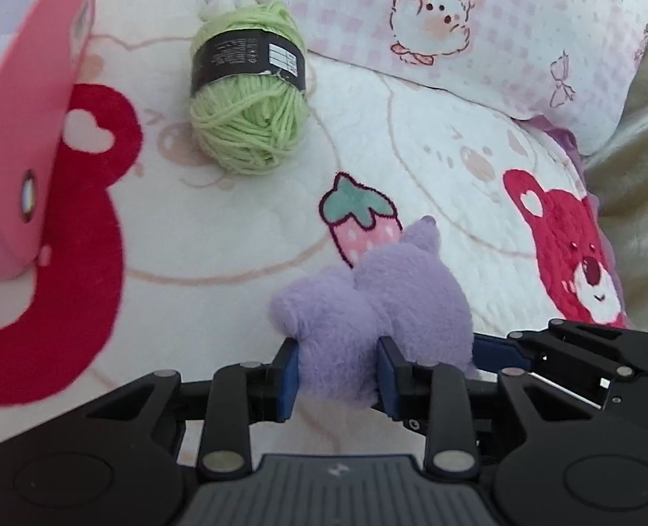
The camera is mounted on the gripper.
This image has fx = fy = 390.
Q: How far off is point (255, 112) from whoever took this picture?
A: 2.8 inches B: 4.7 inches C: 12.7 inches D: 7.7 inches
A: D
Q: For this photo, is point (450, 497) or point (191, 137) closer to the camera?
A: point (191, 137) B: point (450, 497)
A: B
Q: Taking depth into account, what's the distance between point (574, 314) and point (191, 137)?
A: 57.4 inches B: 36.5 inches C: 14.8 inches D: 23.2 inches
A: C
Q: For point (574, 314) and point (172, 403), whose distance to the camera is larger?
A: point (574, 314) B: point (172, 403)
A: A
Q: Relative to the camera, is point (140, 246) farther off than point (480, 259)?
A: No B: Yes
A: A
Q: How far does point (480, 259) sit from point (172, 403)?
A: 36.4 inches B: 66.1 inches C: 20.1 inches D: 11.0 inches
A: D
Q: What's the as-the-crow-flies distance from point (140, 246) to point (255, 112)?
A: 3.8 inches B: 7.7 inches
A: A
